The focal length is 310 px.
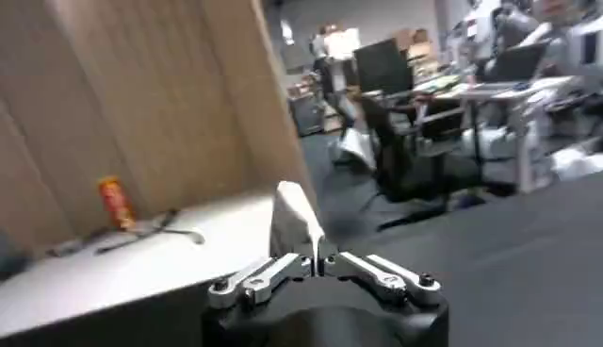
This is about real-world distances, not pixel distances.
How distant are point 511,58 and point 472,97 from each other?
365 millimetres

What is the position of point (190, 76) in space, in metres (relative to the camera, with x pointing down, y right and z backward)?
(-0.413, -0.463, -1.322)

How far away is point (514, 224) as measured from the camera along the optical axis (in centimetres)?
56.5

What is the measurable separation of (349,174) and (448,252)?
123.81 inches

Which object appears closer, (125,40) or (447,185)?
(125,40)

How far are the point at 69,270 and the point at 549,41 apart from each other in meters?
2.375

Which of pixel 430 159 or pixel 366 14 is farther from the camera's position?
pixel 366 14

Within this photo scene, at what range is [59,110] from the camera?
4.437 ft

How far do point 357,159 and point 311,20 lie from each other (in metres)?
3.964

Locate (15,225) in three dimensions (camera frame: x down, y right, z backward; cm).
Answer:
(26.1, -141.7, -154.2)

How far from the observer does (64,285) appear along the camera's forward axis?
914mm

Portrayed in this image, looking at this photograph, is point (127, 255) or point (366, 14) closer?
point (127, 255)

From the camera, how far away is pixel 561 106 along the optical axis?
2768 millimetres

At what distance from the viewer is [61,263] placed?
1.101m

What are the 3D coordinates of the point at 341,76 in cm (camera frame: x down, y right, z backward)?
(-99.7, 43.6, -320.1)

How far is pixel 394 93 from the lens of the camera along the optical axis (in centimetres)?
266.1

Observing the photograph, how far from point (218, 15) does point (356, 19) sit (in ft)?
19.642

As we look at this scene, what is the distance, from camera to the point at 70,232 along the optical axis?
156.7 cm

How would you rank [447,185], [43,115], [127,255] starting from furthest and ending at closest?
[447,185]
[43,115]
[127,255]

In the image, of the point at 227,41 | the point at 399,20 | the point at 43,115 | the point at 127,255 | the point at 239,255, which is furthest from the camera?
the point at 399,20

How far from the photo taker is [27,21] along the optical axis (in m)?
1.235

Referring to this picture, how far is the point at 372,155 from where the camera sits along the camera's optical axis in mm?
3552

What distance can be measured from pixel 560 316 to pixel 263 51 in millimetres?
925
